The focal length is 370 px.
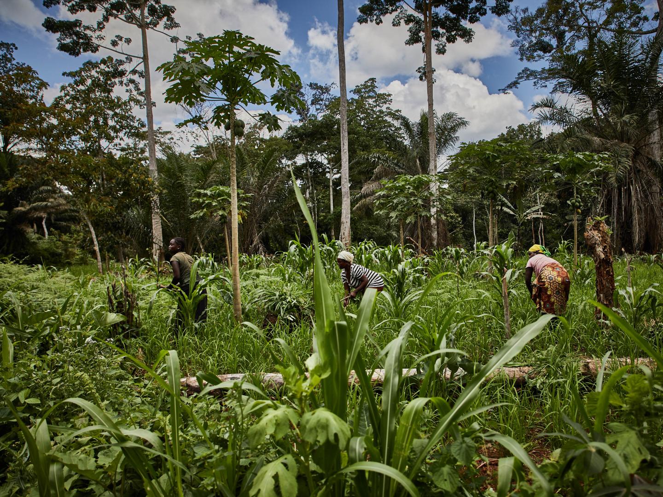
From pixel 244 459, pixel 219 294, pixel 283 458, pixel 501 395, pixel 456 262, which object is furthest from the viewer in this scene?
pixel 456 262

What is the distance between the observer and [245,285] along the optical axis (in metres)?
5.29

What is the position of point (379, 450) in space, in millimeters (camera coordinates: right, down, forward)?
(166, 704, 1280)

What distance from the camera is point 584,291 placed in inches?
199

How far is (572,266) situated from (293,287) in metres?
4.99

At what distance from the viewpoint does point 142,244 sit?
41.8 feet

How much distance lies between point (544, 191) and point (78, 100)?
13956 millimetres

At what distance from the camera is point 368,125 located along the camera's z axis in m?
23.8

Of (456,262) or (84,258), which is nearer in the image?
(456,262)

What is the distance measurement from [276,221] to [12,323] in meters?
14.2

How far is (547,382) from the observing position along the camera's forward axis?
8.16 ft

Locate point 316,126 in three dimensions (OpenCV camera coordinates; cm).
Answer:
(-89, -748, 2245)

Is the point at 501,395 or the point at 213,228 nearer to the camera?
the point at 501,395

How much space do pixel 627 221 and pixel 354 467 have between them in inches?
607

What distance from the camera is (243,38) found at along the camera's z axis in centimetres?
321

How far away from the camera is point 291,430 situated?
1.19 metres

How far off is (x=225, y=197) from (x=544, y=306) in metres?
5.46

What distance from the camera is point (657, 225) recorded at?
11969 mm

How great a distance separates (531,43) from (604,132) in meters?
9.91

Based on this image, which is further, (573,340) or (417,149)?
(417,149)

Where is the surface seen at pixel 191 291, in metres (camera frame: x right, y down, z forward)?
(-1.41, 0.44, 3.69)

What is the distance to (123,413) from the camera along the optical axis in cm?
184

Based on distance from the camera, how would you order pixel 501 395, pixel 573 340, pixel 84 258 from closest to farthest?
pixel 501 395 < pixel 573 340 < pixel 84 258
